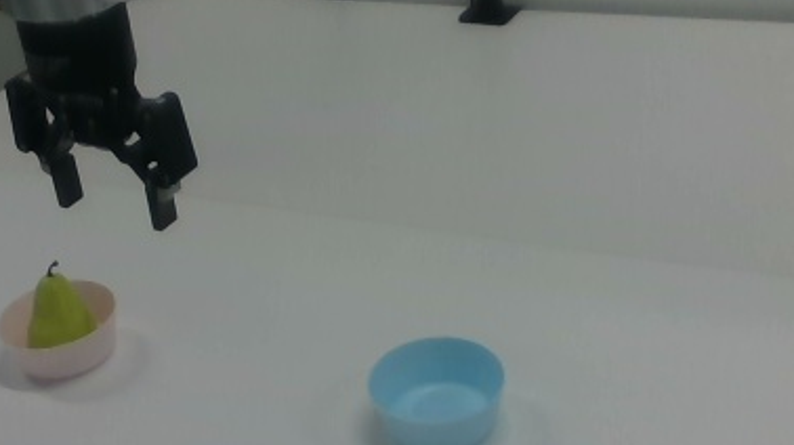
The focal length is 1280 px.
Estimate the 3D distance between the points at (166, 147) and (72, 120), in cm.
8.2
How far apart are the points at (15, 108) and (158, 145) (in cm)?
13.3
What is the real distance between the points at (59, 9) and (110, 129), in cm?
9.9
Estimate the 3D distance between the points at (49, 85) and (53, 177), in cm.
11.1
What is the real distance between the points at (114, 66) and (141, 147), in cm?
6.4
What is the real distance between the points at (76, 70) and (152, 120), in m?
0.06
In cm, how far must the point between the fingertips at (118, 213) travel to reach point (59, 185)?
5.0
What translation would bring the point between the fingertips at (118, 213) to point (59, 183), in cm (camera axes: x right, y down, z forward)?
-4.5, -2.2, 0.4
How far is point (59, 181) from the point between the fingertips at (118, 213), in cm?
5.1
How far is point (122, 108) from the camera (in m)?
0.88
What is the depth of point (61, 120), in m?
0.91
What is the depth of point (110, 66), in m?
0.86
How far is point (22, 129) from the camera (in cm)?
94.6
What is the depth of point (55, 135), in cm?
92.1
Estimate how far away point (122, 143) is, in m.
0.89
